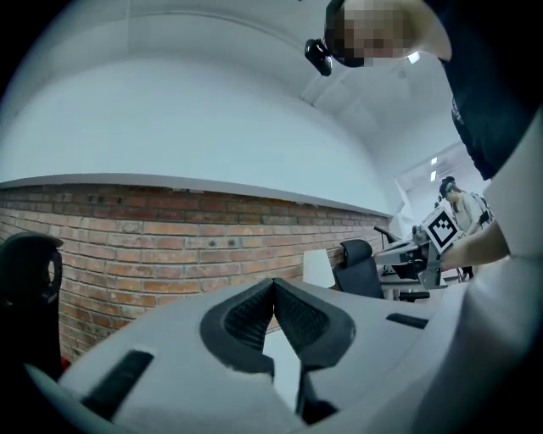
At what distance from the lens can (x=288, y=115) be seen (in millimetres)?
915

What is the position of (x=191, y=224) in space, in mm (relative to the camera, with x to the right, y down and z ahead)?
(-355, 34, 506)

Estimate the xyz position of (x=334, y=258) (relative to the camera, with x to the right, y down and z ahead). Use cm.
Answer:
(46.2, 31.0, 86.9)

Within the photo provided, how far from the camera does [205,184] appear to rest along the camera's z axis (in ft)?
1.593

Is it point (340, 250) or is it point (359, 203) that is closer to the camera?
point (340, 250)

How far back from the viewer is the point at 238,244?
58.2 centimetres

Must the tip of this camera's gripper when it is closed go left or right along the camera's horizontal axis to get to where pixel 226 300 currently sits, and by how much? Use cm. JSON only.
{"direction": "left", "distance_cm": 3.7}

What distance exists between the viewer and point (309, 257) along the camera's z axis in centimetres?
59.9

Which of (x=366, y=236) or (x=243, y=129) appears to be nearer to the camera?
(x=243, y=129)

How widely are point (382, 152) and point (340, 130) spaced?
1.234 metres

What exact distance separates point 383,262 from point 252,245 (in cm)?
52.4

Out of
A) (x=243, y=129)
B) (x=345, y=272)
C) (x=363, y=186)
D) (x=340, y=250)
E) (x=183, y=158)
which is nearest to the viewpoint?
(x=183, y=158)

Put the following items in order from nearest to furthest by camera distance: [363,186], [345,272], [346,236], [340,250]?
1. [345,272]
2. [340,250]
3. [346,236]
4. [363,186]

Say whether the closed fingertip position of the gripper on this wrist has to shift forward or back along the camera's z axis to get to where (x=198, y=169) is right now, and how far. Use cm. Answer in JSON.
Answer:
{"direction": "forward", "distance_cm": 33.8}

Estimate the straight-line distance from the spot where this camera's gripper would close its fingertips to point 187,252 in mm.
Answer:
517

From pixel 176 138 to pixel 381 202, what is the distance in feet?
7.238

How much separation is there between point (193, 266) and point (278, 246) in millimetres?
427

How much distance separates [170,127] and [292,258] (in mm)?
911

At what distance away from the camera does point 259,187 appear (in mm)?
573

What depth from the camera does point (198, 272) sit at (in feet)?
1.516

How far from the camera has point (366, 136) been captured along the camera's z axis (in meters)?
2.057

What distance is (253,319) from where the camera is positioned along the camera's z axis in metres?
0.078

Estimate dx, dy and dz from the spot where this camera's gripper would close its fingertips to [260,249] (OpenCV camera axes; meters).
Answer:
(-0.069, 0.113, 0.514)

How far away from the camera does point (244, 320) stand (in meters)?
0.070

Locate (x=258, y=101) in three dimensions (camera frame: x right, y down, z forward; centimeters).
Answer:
(-10.8, -89.6, 79.1)

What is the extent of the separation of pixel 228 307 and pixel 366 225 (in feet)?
5.462

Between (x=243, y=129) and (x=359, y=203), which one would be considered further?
(x=359, y=203)
